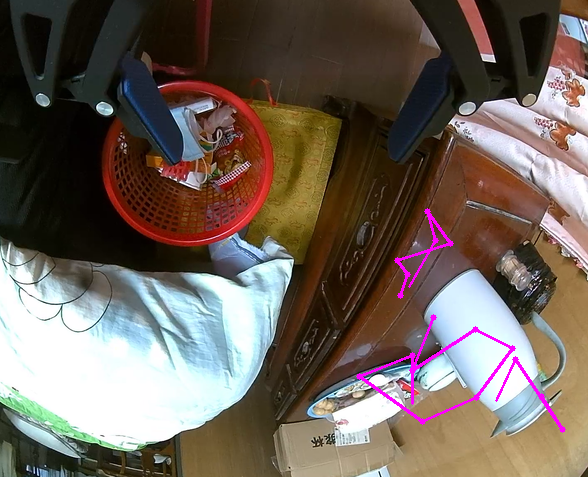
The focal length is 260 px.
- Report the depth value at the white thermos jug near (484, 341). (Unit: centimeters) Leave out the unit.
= 29
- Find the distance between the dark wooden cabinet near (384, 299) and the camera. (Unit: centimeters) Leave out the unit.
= 36
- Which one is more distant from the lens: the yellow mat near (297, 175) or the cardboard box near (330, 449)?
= cardboard box
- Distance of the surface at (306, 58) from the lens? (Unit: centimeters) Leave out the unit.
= 55
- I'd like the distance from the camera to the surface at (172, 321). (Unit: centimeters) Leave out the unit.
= 23
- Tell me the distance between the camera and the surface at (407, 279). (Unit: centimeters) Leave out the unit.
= 34
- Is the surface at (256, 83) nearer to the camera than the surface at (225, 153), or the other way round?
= surface at (225, 153)
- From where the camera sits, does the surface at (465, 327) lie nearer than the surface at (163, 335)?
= No.
